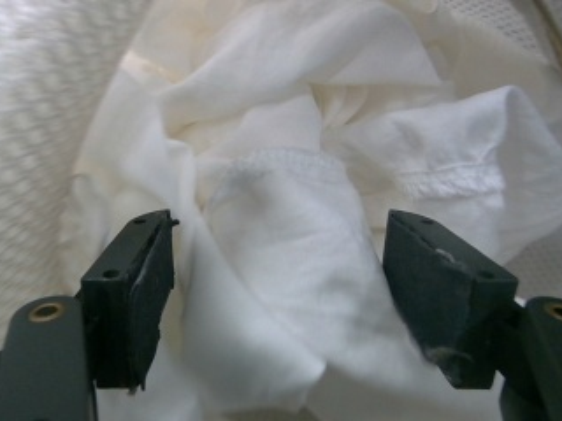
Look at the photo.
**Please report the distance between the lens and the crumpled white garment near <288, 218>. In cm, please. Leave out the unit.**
9.6

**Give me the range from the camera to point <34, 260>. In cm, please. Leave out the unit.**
10.3

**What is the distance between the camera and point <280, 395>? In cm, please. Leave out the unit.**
8.5

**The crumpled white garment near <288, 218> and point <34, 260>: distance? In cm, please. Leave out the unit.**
7.4

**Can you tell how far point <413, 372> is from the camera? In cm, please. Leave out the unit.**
9.0

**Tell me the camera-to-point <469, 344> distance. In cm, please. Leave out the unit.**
7.4

